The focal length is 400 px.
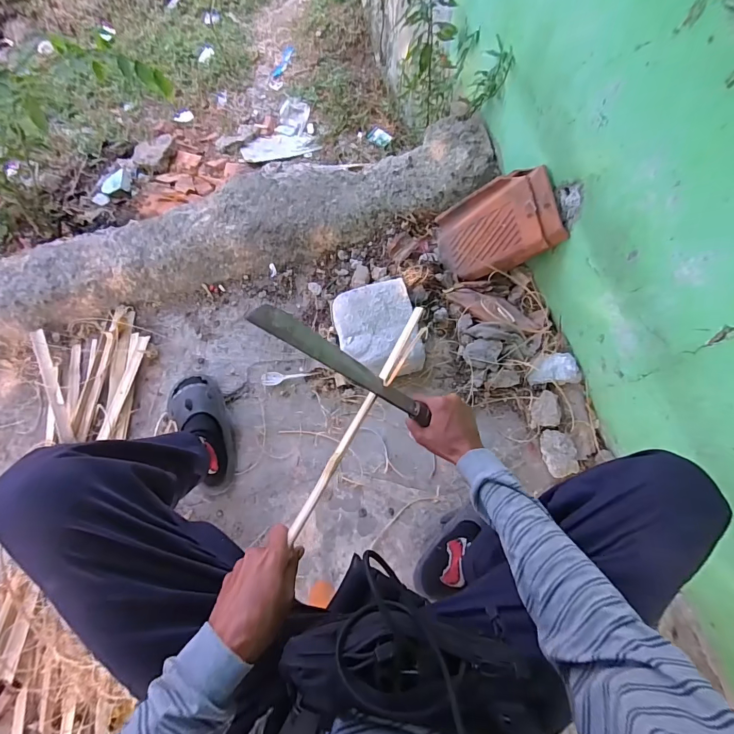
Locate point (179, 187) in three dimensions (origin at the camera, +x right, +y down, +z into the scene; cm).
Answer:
(-82.5, -78.7, 174.2)

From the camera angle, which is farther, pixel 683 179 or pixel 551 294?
pixel 551 294

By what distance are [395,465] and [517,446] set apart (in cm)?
29.5

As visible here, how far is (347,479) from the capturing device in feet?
3.053

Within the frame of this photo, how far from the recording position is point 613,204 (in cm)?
74.9

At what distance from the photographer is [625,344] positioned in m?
0.800

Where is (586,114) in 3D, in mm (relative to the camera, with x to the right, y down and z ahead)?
(432, -496, 779)

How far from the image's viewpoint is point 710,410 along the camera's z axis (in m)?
0.648

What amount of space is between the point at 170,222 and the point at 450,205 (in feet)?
2.647

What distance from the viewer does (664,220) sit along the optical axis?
661mm

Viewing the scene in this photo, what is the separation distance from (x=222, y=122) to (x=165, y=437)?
1943mm

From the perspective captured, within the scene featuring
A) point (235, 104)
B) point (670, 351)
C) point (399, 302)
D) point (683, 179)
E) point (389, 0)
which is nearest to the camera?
point (683, 179)

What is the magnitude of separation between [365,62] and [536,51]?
180.0 centimetres

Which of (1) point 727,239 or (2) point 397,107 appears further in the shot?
(2) point 397,107

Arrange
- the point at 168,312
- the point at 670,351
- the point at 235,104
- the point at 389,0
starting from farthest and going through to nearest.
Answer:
the point at 235,104 → the point at 389,0 → the point at 168,312 → the point at 670,351

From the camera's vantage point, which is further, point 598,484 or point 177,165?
point 177,165

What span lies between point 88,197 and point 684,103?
2201mm

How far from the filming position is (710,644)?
75.5cm

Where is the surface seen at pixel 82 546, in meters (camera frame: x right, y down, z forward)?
(-0.302, 0.191, 0.421)

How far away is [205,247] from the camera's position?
110.7 cm

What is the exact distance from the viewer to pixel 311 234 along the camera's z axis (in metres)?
1.138

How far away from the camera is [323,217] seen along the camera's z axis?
1136 millimetres

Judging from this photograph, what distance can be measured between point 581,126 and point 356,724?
102.9cm
